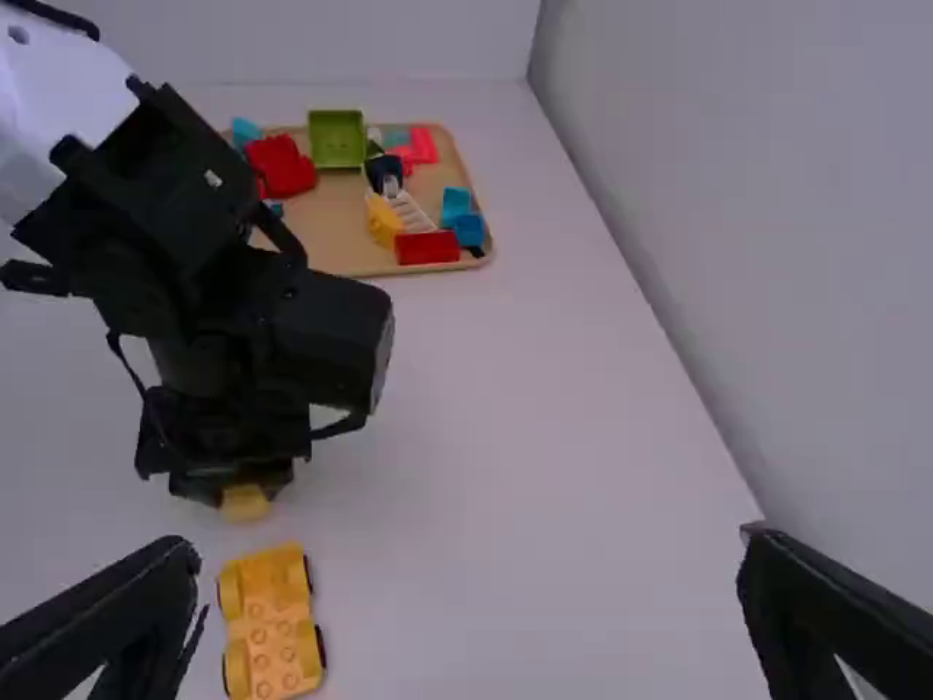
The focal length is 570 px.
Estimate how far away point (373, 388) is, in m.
0.282
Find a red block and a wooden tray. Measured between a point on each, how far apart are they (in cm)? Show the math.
Red block: pixel (416, 248), depth ≈ 60.4 cm
Wooden tray: pixel (325, 218), depth ≈ 64.0 cm
Gap across the image ≈ 11.3 cm
Depth gap = 64.0 − 60.4 = 3.6 cm
Total distance = √(gap across the image² + depth gap²) = √(11.3² + 3.6²) = 11.9 cm
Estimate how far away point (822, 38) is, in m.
0.416
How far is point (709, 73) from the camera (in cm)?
53.3
